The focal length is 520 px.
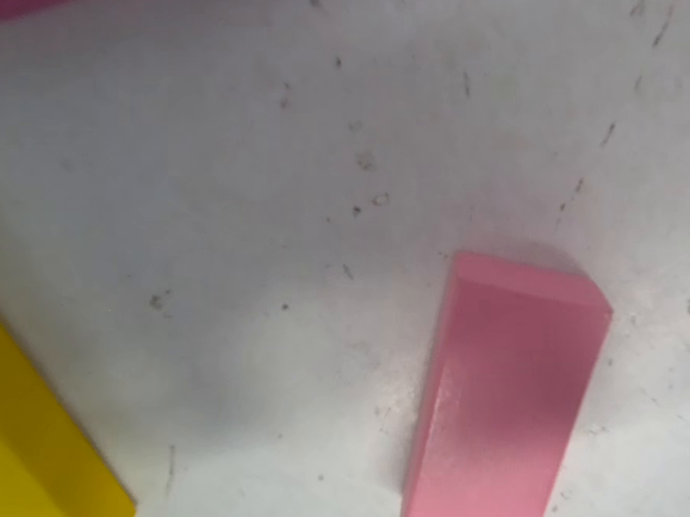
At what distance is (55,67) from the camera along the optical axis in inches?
3.98

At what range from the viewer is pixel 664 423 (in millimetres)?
101

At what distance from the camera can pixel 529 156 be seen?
0.090m

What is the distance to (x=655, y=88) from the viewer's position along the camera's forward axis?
0.271 ft

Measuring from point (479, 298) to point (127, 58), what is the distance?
0.067 m

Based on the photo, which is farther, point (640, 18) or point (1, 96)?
point (1, 96)

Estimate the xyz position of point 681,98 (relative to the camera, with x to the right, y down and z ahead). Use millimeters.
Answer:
(58, -26, 82)

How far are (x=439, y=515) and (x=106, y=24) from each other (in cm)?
9.9

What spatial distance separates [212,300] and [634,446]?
95mm

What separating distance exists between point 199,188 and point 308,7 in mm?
35

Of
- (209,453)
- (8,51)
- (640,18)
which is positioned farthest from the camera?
(209,453)

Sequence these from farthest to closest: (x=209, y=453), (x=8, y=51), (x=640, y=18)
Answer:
(x=209, y=453)
(x=8, y=51)
(x=640, y=18)

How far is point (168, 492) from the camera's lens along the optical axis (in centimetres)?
12.8

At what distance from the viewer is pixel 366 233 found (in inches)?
3.96

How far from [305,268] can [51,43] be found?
0.164ft

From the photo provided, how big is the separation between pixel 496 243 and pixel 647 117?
0.034 metres

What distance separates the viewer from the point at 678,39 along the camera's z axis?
8.0 cm

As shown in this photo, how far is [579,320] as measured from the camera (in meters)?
0.084

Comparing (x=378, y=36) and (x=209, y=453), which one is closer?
(x=378, y=36)

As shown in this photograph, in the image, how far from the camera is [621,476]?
0.107 m

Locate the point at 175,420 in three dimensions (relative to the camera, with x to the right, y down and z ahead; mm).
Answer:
(-34, 33, 121)

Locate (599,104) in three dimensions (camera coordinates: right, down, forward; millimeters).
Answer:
(44, -25, 85)

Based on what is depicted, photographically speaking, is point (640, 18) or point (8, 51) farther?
point (8, 51)
